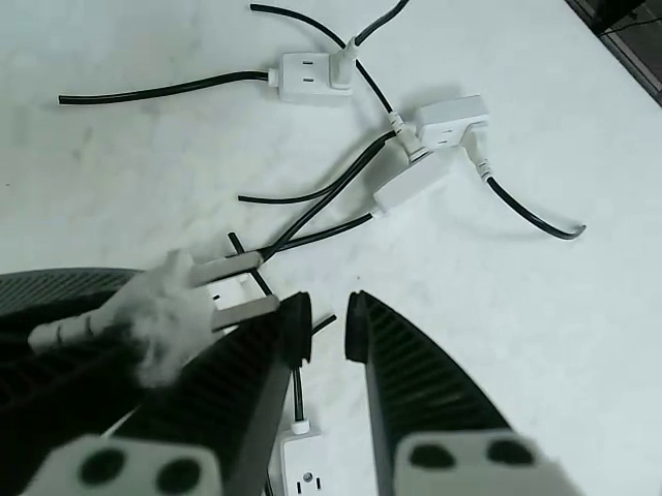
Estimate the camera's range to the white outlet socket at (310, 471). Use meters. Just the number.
0.298
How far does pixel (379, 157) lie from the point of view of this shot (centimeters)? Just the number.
33.9
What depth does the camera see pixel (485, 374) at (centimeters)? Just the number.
33.3
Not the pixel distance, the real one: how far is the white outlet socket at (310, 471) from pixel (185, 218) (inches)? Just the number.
7.2
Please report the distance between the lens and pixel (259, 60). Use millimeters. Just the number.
332
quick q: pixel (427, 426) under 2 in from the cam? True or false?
False.
